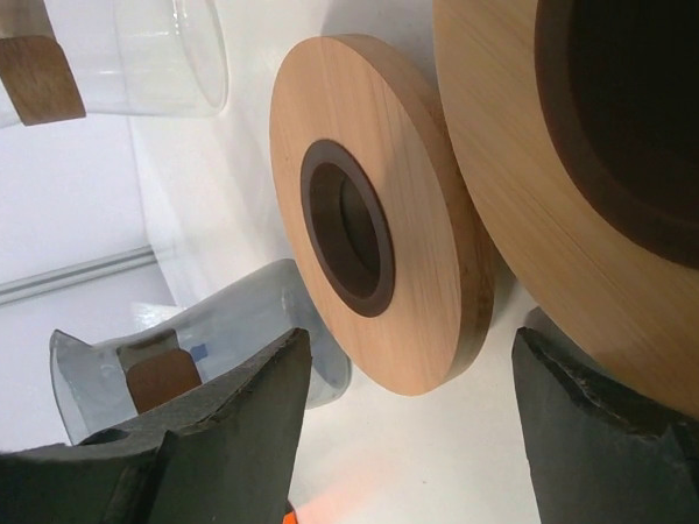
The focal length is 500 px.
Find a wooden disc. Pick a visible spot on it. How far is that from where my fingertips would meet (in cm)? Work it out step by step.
Where the fingertips would meet: at (412, 336), depth ~ 14.9 cm
Wooden disc: at (397, 259), depth ~ 14.5 cm
Forward = object depth - fingertip depth = 14.5 - 14.9 = -0.4 cm
Right of the fingertips ~ -0.4 cm
Down from the fingertips ~ -2.3 cm
Distance = sqrt(forward**2 + right**2 + down**2) = sqrt((-0.4)**2 + (-0.4)**2 + (-2.3)**2) = 2.4 cm
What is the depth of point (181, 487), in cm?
6.5
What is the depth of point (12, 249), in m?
0.810
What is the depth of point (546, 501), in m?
0.112
